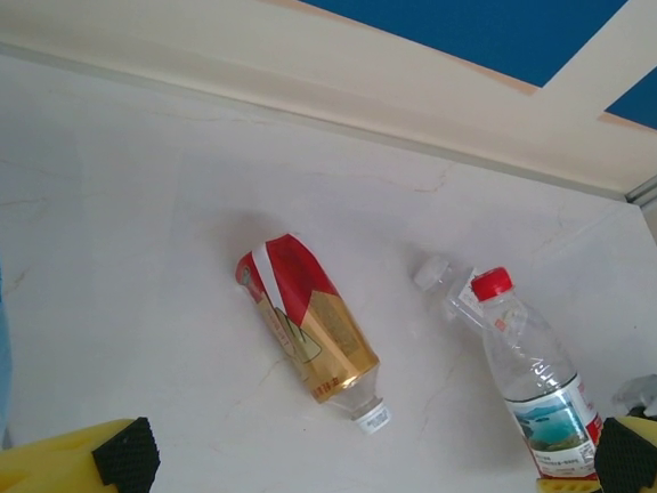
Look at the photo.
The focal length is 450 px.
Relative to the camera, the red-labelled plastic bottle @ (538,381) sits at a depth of 355 millimetres.
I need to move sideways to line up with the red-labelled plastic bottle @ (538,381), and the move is 134 millimetres right.
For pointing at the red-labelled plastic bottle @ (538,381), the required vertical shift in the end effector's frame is down.
